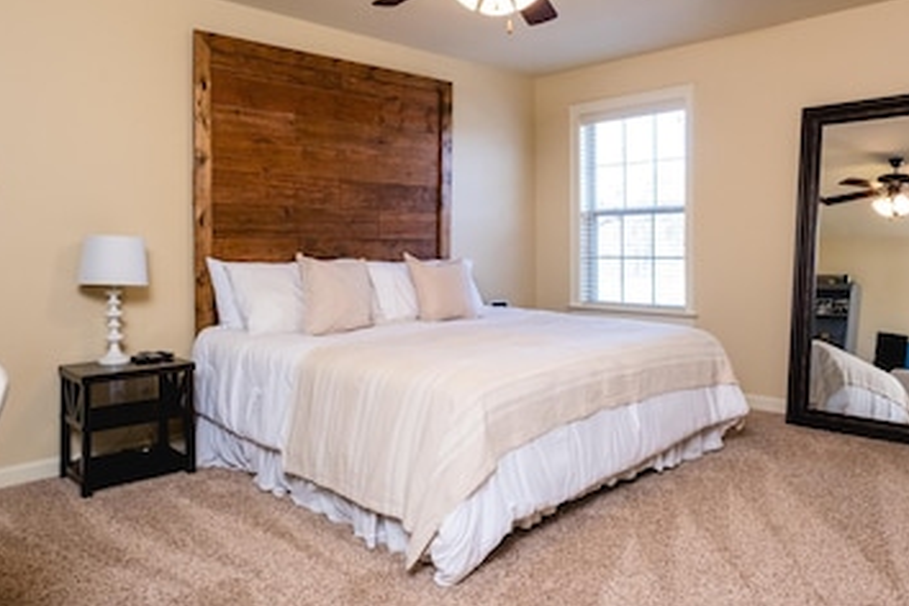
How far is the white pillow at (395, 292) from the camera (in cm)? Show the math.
Edges: (388, 261), (399, 322)
Actual size ≈ 35.6 cm
Apparent size = sqrt((399 - 388)^2 + (322 - 261)^2) = 62 px
Focal length ≈ 740 px
Depth = focal length * actual size / apparent size = 740 * 35.6 / 62 = 424.9 cm
